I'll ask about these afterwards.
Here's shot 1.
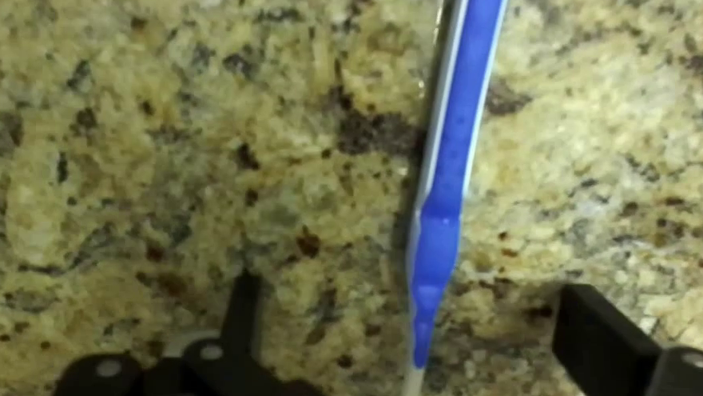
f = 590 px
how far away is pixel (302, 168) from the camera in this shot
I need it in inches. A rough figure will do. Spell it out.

six inches

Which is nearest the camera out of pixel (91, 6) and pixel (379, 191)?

pixel (91, 6)

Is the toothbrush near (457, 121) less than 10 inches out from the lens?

yep

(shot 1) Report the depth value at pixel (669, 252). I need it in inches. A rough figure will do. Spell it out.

six inches

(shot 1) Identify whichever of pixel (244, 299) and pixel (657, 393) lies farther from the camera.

pixel (244, 299)

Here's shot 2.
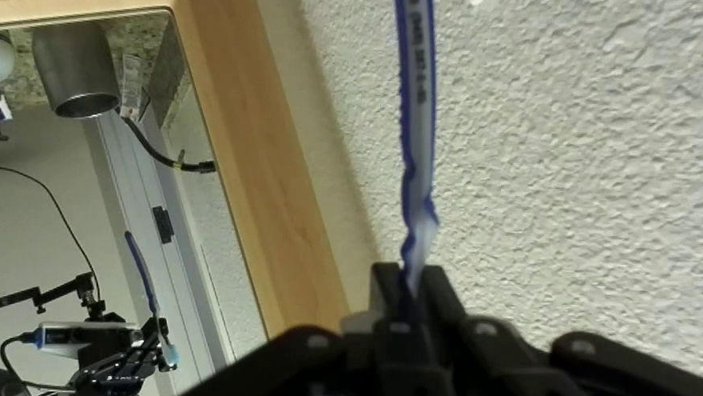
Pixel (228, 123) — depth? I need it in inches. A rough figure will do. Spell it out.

seventeen inches

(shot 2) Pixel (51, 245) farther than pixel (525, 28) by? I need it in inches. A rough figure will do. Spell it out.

sixty-eight inches

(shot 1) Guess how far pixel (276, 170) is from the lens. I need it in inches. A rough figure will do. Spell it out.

six inches

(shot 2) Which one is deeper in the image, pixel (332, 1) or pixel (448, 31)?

pixel (332, 1)

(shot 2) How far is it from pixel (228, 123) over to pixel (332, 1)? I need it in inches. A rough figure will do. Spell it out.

five inches

